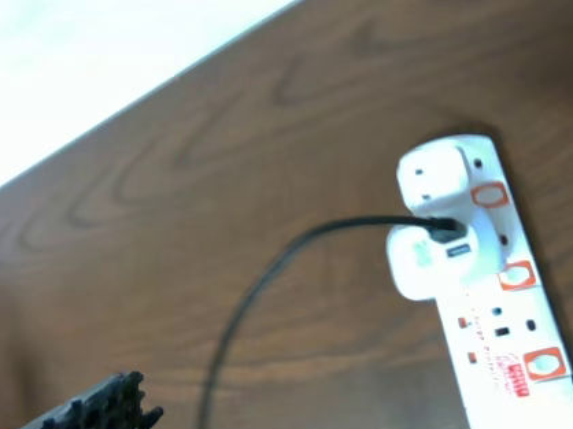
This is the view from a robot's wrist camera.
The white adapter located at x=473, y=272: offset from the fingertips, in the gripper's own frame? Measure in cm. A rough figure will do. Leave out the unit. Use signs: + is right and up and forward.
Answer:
[7, -6, 15]
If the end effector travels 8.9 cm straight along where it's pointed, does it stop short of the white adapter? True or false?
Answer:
True.
